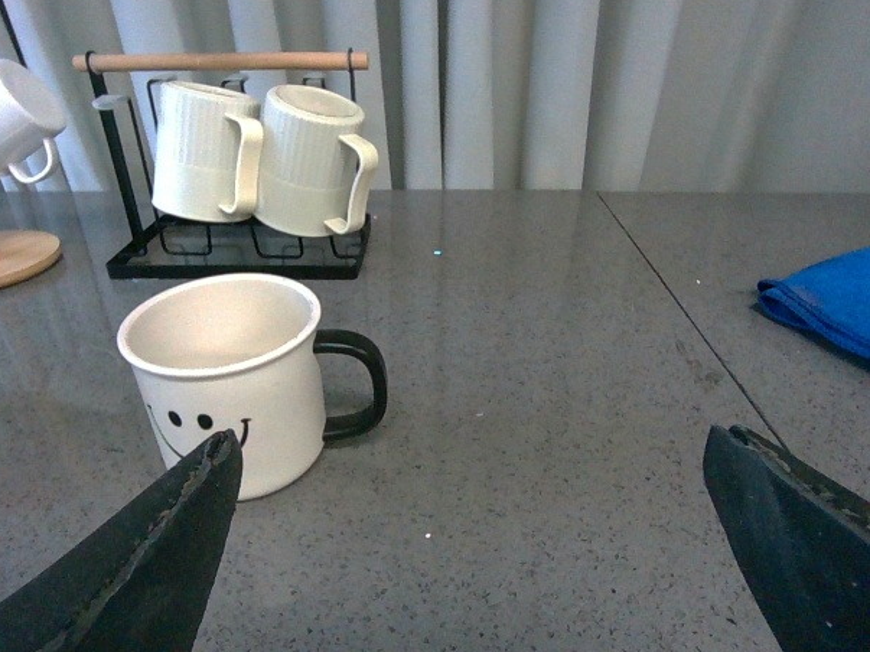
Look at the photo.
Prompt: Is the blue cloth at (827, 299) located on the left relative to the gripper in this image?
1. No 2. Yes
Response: 1

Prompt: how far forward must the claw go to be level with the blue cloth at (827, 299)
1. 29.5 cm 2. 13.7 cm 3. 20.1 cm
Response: 1

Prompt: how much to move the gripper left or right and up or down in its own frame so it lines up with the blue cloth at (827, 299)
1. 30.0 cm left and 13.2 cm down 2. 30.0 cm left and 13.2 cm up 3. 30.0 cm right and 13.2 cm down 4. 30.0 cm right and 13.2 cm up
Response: 3

